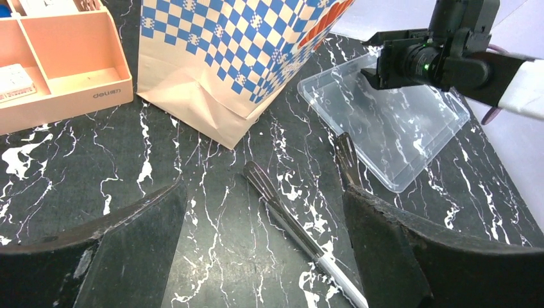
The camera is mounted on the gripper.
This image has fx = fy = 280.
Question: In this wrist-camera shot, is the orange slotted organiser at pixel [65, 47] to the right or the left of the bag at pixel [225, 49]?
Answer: left

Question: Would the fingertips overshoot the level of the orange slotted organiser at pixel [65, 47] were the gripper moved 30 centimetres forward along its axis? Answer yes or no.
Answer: Yes.

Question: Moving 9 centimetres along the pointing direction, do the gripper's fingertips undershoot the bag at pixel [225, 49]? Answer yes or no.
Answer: Yes.

